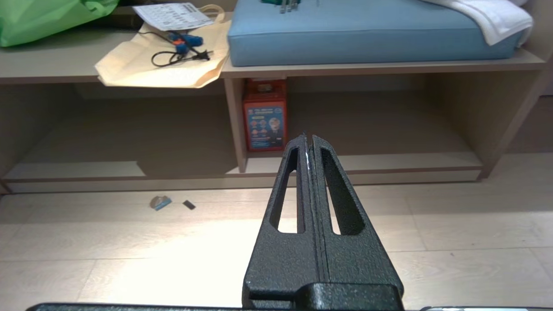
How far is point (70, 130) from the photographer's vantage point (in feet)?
3.729

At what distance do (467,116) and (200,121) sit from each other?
38.26 inches

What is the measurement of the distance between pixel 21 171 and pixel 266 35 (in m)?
0.934

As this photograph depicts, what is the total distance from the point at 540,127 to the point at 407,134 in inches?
24.38

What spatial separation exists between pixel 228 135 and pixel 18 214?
70.7cm

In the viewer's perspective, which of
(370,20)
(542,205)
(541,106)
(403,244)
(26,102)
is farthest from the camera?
(541,106)

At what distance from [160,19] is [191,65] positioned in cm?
28.6

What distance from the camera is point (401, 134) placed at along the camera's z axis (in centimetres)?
106.3

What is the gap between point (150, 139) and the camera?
42.50 inches

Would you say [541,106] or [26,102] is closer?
[26,102]

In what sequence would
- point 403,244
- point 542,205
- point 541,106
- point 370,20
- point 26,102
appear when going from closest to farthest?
1. point 370,20
2. point 403,244
3. point 542,205
4. point 26,102
5. point 541,106

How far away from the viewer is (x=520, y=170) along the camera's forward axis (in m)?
1.010

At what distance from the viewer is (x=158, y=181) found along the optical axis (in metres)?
0.955

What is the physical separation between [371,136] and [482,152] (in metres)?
0.353

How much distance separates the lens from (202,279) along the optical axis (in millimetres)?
763

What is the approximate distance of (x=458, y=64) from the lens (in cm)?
71.4

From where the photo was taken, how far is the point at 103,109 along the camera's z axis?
4.070 ft

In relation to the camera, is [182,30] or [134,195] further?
[134,195]

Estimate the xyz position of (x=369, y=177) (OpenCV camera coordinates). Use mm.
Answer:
(307, 73, 954)

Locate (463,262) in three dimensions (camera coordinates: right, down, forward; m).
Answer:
(0.504, 0.289, 0.770)

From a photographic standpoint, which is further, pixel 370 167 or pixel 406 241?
pixel 370 167

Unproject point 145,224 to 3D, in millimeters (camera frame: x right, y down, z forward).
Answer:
(-395, 210, 893)

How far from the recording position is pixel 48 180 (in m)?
0.956
